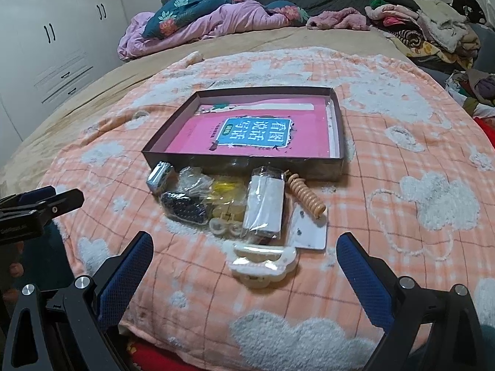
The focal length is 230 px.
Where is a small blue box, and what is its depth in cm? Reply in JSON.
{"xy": [161, 177], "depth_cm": 30.8}
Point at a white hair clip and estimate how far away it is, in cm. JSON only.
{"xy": [264, 263], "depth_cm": 20.2}
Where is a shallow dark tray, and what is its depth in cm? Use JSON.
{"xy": [247, 166], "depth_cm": 29.8}
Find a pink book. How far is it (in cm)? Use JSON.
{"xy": [247, 138], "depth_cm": 37.2}
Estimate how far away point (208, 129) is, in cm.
41.5
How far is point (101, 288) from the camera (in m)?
0.065
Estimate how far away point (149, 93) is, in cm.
66.9
